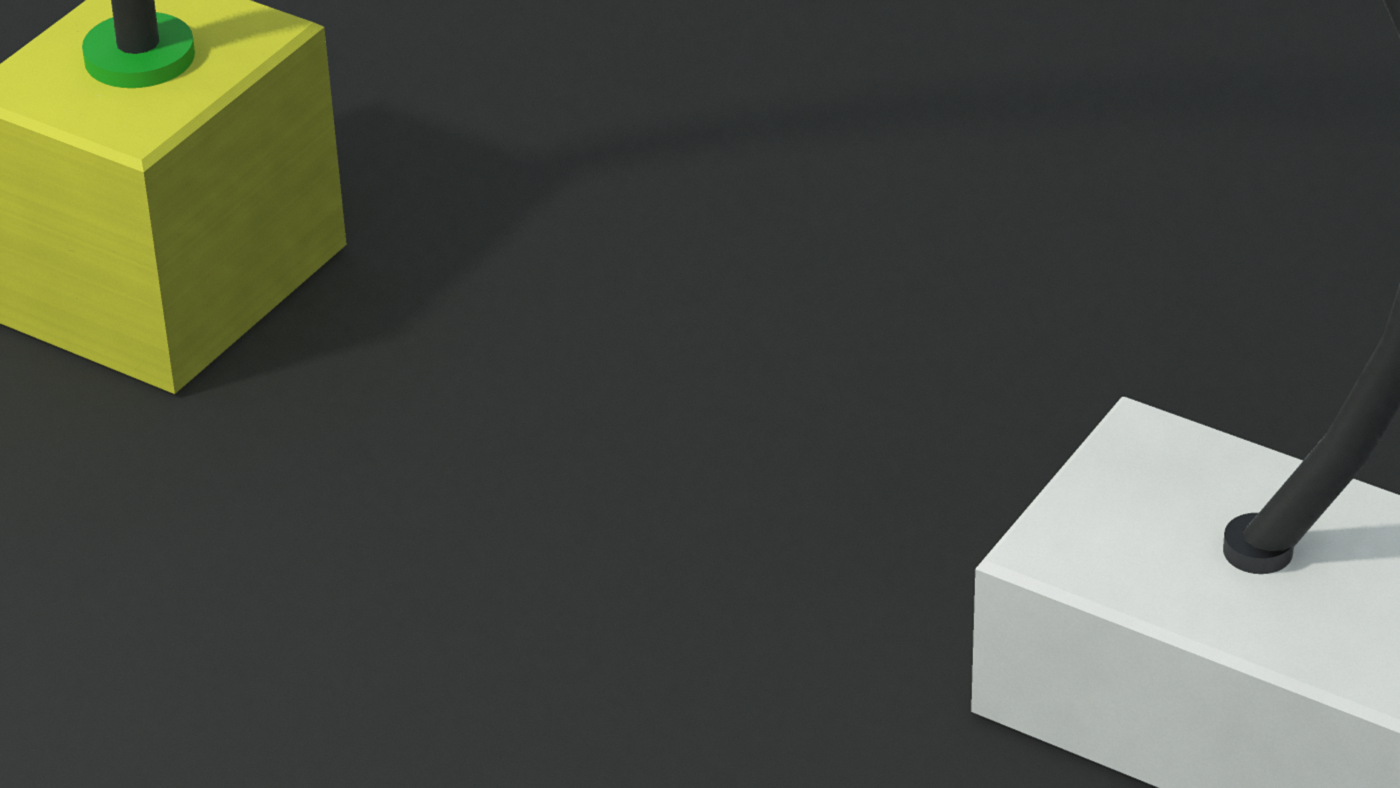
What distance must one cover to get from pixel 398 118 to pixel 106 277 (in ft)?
0.474

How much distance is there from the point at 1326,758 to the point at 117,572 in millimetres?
317

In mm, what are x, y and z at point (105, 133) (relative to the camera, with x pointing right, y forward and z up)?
(-156, 1009, 69)

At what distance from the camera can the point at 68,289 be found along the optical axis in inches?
41.15

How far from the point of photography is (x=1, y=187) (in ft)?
3.399

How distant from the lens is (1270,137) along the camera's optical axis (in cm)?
113.0

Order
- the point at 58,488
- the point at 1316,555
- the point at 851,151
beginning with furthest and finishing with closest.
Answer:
the point at 851,151 > the point at 58,488 > the point at 1316,555

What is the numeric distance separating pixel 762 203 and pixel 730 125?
1.60 inches

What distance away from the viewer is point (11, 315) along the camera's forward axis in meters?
1.067

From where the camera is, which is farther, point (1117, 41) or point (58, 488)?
point (1117, 41)

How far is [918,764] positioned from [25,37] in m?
0.419

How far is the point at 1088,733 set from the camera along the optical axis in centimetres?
92.2

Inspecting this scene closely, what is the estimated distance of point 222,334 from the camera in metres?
1.056

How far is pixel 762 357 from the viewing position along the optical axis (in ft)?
3.461

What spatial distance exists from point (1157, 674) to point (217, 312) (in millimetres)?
297

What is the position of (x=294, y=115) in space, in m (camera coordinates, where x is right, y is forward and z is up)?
(-0.111, 1.051, 0.076)

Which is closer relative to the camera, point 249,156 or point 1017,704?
point 1017,704

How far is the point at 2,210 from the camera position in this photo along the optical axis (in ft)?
3.418

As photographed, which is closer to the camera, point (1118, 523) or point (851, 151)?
point (1118, 523)

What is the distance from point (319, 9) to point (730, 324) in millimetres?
207

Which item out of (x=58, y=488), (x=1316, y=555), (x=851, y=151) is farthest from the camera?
(x=851, y=151)

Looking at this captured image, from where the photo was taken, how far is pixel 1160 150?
1.127 metres

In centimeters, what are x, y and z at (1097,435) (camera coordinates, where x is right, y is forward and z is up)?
(9.8, 94.6, -1.0)
